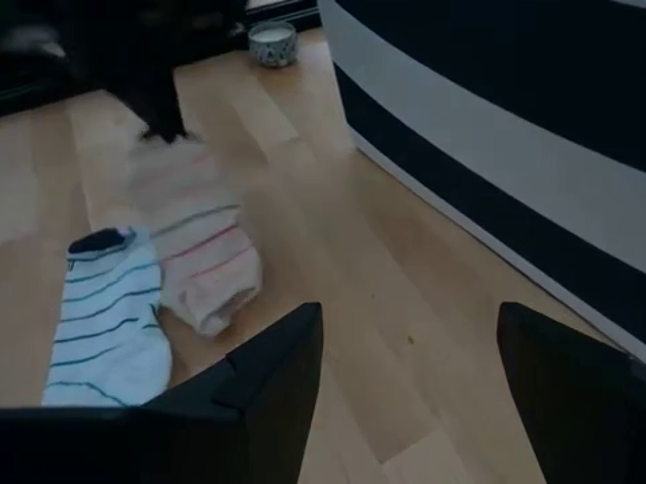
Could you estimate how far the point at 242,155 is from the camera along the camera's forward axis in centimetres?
46.5

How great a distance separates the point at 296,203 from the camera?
0.407m

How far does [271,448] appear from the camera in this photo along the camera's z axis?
0.226 ft

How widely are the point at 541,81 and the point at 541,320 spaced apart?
0.495ft

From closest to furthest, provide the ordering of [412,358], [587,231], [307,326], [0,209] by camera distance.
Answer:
[307,326] < [587,231] < [412,358] < [0,209]

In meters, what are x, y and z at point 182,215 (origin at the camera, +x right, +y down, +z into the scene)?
(-0.097, -0.018, 0.317)

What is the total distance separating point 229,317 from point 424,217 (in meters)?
0.182

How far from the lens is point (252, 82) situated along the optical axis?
563mm

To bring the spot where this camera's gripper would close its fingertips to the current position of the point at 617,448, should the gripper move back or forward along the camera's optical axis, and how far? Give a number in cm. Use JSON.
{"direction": "back", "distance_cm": 4.9}

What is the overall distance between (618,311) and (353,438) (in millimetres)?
181

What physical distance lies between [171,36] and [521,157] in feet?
0.788

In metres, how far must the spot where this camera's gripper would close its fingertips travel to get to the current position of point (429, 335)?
0.208

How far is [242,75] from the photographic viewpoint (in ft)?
1.888

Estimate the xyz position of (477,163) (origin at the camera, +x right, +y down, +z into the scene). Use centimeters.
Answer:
(10.1, -5.2, 27.8)

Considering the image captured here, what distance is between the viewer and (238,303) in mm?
322

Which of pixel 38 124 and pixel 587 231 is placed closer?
pixel 587 231

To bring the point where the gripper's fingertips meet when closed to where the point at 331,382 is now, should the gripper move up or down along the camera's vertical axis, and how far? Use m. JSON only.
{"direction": "down", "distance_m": 0.074}

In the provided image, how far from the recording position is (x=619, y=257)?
0.221 metres

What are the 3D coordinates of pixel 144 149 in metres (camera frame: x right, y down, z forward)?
(-0.121, -0.063, 0.312)

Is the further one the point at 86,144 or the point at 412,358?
the point at 86,144

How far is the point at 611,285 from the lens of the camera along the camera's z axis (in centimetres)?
24.0

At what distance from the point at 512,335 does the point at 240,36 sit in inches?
24.52

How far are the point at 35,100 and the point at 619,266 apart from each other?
645 mm

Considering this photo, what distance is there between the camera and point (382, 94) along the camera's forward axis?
12.95 inches

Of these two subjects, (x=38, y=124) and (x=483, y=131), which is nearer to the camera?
(x=483, y=131)

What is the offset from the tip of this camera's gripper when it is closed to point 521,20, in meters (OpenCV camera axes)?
(0.065, -0.117, 0.076)

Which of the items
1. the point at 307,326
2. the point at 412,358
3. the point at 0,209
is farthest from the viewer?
the point at 0,209
